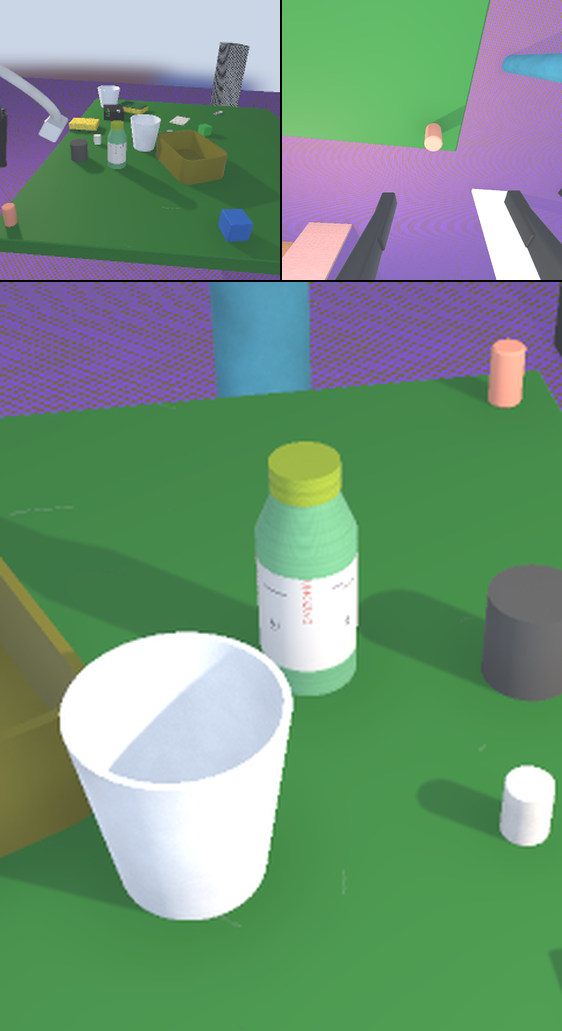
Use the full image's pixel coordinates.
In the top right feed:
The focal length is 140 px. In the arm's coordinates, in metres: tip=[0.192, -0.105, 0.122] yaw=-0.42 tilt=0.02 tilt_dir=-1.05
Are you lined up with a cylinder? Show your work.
Cylinder: at (433, 137)
Where the gripper would land: (443, 138)
Gap right in the image ~ -0.013 m
Gap up in the image ~ 0.023 m
Image right, in the arm's axes = (cos(yaw), sin(yaw)) = (cos(-0.42), sin(-0.42)) = (0.913, -0.408)
Image up, in the arm's axes = (-sin(yaw), cos(yaw)) = (0.408, 0.913)
Move = gap right * image right + gap up * image up = -0.013 * (0.913, -0.408) + 0.023 * (0.408, 0.913) = (-0.002, 0.026) m
Target = tip + move = (0.192, -0.105) + (-0.002, 0.026) = (0.190, -0.079) m
Distance to move = sqrt((-0.002)**2 + 0.026**2) = 0.026 m
Lined up (within 0.02 m)? 0.026 >= 0.02, so no
